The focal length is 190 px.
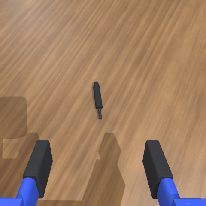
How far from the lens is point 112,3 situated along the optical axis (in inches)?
11.52

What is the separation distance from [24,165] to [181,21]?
283 millimetres

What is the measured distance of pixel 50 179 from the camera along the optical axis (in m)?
0.190

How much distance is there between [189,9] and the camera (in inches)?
11.24

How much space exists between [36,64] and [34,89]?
0.127 feet

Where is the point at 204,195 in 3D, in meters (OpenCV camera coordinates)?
(0.098, 0.090, 0.185)

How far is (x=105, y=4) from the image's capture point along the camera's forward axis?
29.2cm

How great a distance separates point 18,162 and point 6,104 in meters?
0.073

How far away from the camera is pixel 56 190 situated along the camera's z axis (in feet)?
0.609

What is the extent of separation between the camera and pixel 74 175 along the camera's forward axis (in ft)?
0.628

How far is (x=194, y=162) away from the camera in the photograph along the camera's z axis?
197 mm

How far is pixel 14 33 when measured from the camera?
0.883 feet

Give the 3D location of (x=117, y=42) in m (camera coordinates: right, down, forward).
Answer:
(0.020, -0.085, 0.261)
